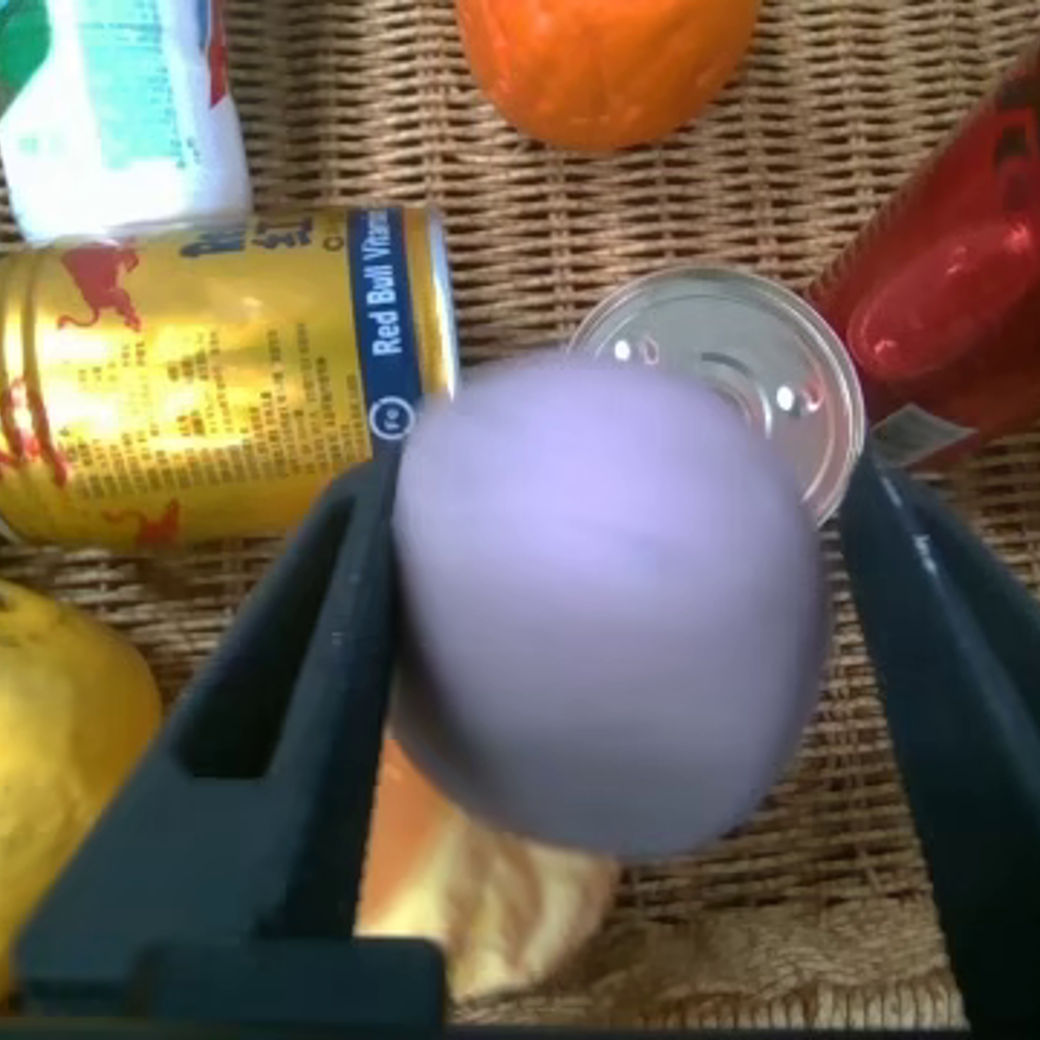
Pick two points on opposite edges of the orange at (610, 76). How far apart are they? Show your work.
Actual size ~ 5.9 cm
Edges: (475, 76), (729, 76)
Size in the image = 729 - 475 = 254 px
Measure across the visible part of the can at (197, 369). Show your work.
Actual size ~ 5.8 cm
Edges: (180, 228), (217, 535)
Size in the image = sqrt((217 - 180)**2 + (535 - 228)**2) = 309 px
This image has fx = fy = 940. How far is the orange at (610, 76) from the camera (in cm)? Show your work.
Distance from the camera = focal length * actual size / size in the image = 940 * 5.9 / 254 = 21.8 cm
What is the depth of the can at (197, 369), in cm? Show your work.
Distance from the camera = focal length * actual size / size in the image = 940 * 5.8 / 309 = 17.6 cm
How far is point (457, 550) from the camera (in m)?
0.111
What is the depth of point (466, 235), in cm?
24.6
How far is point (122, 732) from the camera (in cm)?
17.2
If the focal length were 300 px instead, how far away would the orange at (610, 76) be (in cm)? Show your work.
Distance from the camera = focal length * actual size / size in the image = 300 * 5.9 / 254 = 7.0 cm
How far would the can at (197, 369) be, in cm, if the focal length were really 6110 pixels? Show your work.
Distance from the camera = focal length * actual size / size in the image = 6110 * 5.8 / 309 = 114.7 cm
